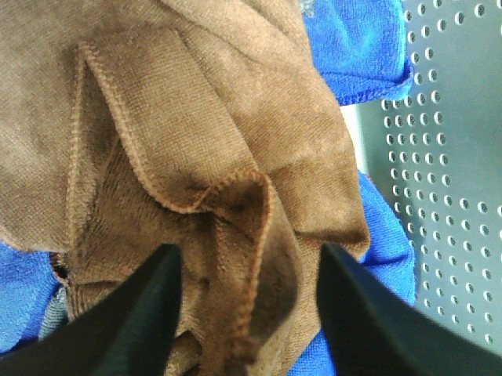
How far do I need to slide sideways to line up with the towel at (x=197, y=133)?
left by 1.8 cm
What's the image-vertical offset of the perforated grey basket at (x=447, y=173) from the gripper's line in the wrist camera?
up by 0.5 cm
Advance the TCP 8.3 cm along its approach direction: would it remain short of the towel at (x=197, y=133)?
no
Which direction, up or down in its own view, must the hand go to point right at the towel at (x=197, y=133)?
up
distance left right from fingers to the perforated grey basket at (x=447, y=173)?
right by 9.6 cm
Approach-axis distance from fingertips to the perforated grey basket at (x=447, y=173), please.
7.1 cm
